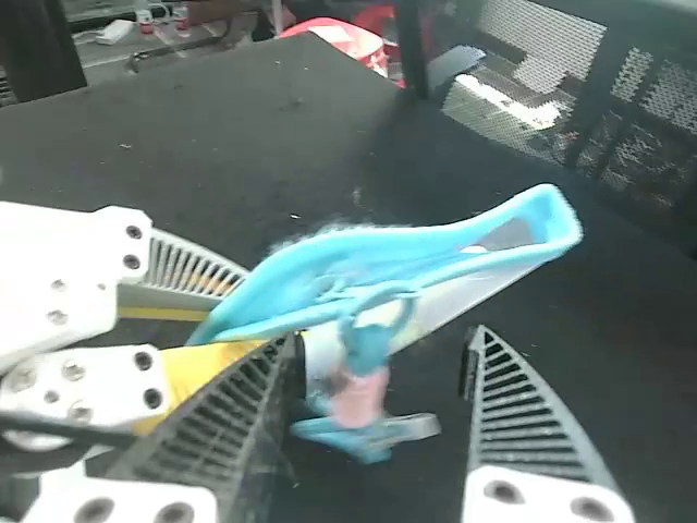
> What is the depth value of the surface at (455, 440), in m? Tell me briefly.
0.308 m.
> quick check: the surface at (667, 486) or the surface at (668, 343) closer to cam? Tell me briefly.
The surface at (667, 486).
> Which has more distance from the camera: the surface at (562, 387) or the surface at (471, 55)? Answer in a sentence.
It would be the surface at (471, 55).
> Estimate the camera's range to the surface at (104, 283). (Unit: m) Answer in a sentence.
The surface at (104, 283) sits about 0.140 m away.
